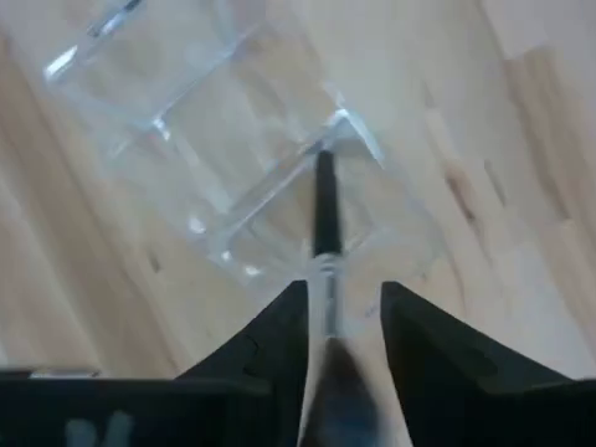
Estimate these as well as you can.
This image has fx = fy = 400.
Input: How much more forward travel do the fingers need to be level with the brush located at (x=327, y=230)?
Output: 9.7 centimeters.
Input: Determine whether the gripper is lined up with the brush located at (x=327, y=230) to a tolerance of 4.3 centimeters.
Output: Yep.
